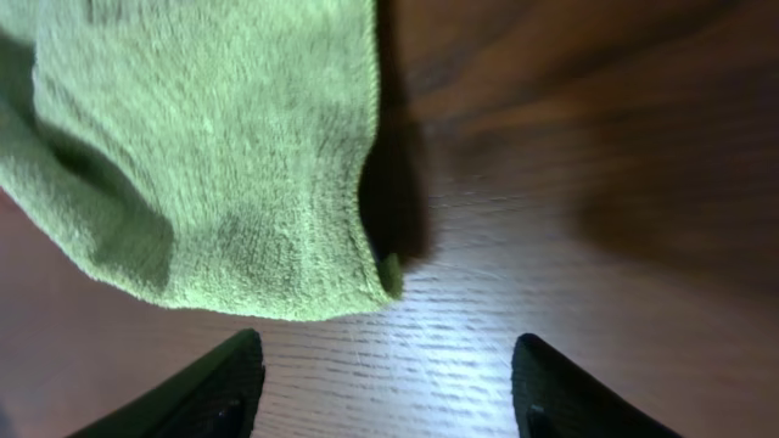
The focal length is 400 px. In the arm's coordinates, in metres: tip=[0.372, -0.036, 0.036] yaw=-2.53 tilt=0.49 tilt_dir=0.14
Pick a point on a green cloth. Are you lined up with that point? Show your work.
Green cloth: at (185, 151)
Where the gripper would land: (445, 291)
Gap right in the picture ≈ -0.121 m
Gap up in the picture ≈ 0.046 m
Picture right, in the arm's axes = (cos(yaw), sin(yaw)) = (cos(-2.53), sin(-2.53)) = (-0.819, -0.574)
Picture up, in the arm's axes = (-sin(yaw), cos(yaw)) = (0.574, -0.819)
Move = gap right × picture right + gap up × picture up = -0.121 × (-0.819, -0.574) + 0.046 × (0.574, -0.819) = (0.126, 0.032) m
Goal = tip + move = (0.372, -0.036) + (0.126, 0.032) = (0.498, -0.004) m
Length of the move = √(0.126² + 0.032²) = 0.130 m
Lined up (within 0.02 m)? 0.130 ≥ 0.02, so no
